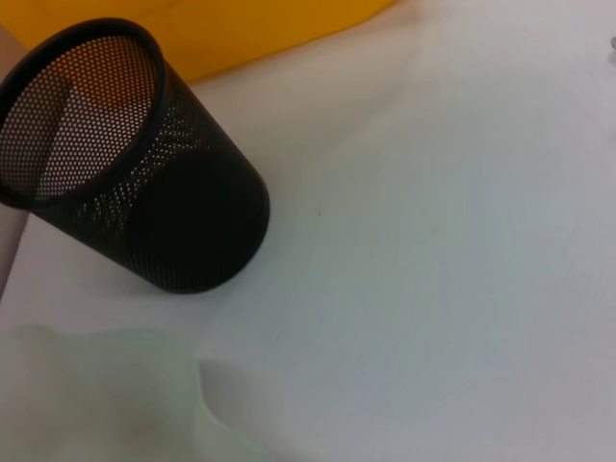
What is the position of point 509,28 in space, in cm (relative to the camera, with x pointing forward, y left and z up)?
(29.3, -10.3, 10.2)

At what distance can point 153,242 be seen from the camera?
24.2cm

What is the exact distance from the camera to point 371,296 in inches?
10.22

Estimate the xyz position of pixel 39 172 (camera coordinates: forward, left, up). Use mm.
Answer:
(248, 110, 26)

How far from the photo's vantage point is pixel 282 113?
12.60 inches

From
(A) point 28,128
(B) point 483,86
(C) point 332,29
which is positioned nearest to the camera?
(A) point 28,128

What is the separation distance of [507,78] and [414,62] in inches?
1.89

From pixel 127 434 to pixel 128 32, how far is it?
0.549ft

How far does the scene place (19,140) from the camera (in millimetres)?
243

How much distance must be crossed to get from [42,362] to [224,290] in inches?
3.34

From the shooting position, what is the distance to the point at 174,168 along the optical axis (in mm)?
223

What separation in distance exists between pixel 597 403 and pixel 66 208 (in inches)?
7.93

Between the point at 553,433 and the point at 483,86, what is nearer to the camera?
the point at 553,433

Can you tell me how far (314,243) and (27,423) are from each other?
0.149 metres

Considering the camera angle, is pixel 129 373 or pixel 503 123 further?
pixel 503 123

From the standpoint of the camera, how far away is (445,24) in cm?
30.7

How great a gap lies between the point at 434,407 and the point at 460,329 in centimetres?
3.3

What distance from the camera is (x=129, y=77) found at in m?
0.254

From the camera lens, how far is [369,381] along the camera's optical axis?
0.245m

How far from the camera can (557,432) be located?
0.703ft

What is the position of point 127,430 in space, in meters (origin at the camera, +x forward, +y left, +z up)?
(0.254, 0.075, -0.085)

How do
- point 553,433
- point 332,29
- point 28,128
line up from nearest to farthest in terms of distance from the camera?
point 553,433 < point 28,128 < point 332,29

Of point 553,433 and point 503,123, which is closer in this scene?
point 553,433
